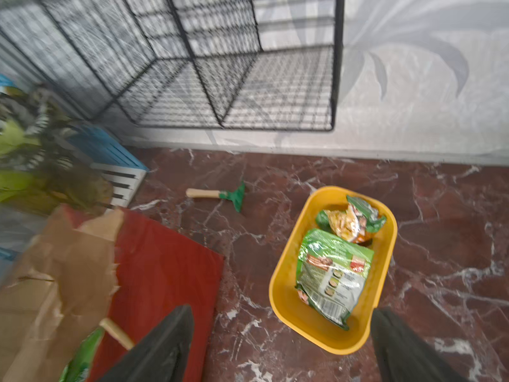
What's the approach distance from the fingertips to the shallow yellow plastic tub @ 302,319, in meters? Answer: About 0.172 m
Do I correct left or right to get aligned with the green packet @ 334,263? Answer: Right
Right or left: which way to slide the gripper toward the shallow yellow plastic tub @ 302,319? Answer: Right
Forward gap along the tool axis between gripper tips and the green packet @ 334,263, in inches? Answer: About 9.6 in
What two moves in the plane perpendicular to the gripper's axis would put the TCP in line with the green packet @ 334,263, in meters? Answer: Right 0.100 m, down 0.203 m
